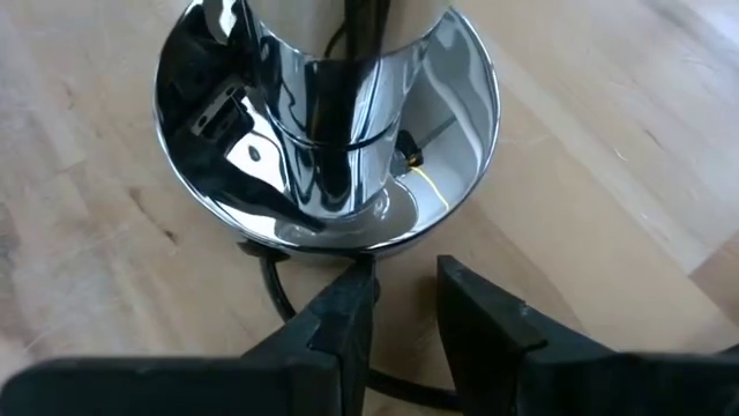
- how far away is the spot at x=689, y=247 from the camera in this shot
- Approximately 4.3 inches.
- Could you estimate how much farther the spot at x=31, y=62 is from the camera than the spot at x=375, y=309?
- Around 1.0 inches, I think.
- What's the spatial distance between the spot at x=137, y=103 and the spot at x=375, y=309?
- About 4.1 inches, straight-line.
- What's the distance from my viewpoint to the spot at x=60, y=342?
- Maybe 4.0 inches.
- Is the spot at x=614, y=257 at less than 1.9 inches from the camera?
- no
- Compute the depth of the spot at x=198, y=221 in camera coordinates.
- Somewhere near 4.4 inches.
- Checking: how far is the spot at x=137, y=103 from my camera right now?
- 4.9 inches or so.
